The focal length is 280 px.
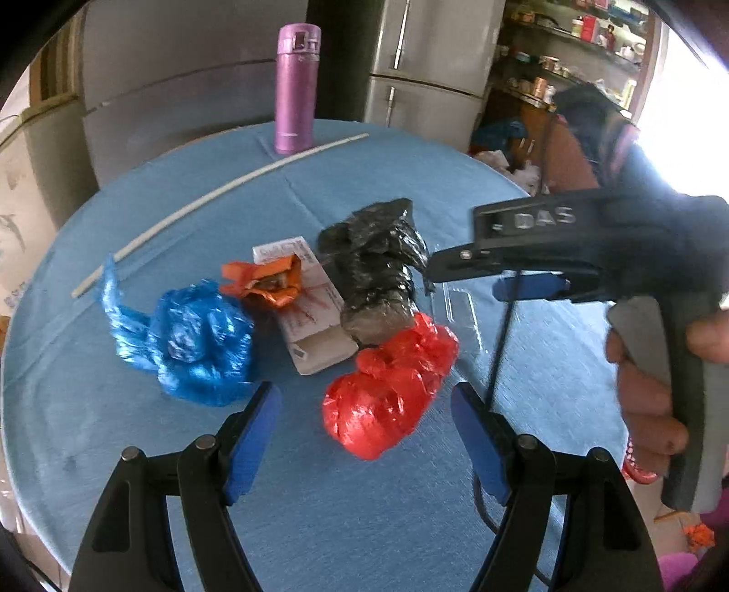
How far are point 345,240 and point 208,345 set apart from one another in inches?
4.36

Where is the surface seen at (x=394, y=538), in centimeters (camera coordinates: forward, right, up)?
(12.0, 1.7, -12.8)

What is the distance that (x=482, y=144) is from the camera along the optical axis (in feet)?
4.11

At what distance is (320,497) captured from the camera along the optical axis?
0.13 meters

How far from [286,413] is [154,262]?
204 millimetres

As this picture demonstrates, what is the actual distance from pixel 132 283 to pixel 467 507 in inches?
12.89

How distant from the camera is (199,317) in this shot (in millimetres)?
120

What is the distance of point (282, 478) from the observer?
0.13 m

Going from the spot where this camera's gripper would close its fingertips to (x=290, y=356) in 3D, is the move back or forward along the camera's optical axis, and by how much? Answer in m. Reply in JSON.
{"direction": "forward", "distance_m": 0.052}

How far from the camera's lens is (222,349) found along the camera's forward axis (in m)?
0.13

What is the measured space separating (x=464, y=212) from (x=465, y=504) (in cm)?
33.7

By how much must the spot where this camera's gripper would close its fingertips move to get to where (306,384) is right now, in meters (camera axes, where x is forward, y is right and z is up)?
(0.043, -0.037, -0.011)

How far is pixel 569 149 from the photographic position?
0.94 metres

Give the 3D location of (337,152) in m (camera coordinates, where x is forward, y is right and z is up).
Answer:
(0.416, -0.046, 0.271)

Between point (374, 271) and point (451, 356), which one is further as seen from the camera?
point (374, 271)

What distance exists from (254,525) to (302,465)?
1.91 inches

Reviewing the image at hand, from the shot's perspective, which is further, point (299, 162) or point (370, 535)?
point (299, 162)

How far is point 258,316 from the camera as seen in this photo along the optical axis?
0.650ft

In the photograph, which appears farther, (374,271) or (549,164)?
(549,164)

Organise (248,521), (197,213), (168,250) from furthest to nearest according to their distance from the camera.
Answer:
(197,213) → (168,250) → (248,521)

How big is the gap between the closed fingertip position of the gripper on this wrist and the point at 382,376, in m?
0.01

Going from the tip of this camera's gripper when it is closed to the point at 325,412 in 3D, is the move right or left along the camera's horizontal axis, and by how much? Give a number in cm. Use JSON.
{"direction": "left", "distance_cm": 2.0}

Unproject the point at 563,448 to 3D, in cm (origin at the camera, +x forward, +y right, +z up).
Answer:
(16.1, 15.8, -10.8)

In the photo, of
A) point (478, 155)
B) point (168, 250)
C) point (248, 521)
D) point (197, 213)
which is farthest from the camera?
point (478, 155)

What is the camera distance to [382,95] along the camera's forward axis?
0.66 metres

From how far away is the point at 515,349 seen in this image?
0.21 m

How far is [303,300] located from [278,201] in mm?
172
